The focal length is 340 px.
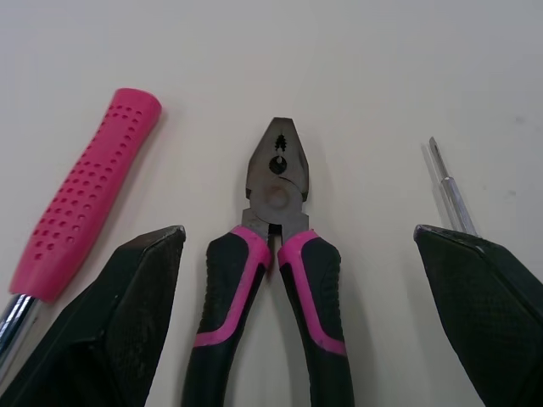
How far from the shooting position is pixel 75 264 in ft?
0.414

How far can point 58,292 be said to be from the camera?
0.124 m

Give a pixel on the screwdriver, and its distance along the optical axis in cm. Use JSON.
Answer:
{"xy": [446, 186], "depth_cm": 15.2}

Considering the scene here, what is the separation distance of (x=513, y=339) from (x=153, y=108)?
162mm

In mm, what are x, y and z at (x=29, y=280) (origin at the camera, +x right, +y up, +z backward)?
(-87, -27, -119)

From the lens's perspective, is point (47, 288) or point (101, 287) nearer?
point (101, 287)

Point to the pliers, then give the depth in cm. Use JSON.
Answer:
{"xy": [273, 212], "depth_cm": 13.3}

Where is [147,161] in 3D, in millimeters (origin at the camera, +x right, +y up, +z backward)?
(-59, 21, -158)

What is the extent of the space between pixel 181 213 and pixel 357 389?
3.74 inches

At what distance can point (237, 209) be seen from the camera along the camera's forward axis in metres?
0.145

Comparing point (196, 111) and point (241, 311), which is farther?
point (196, 111)

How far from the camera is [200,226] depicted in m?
0.141

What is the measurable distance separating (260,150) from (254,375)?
0.290 feet

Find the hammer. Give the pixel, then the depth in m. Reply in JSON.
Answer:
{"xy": [85, 196], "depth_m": 0.134}

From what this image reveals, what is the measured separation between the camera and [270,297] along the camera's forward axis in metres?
0.127

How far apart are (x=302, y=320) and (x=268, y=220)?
42 millimetres

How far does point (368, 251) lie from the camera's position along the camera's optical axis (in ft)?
0.444

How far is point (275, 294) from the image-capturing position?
5.02 inches

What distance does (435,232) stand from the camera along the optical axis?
0.297 ft
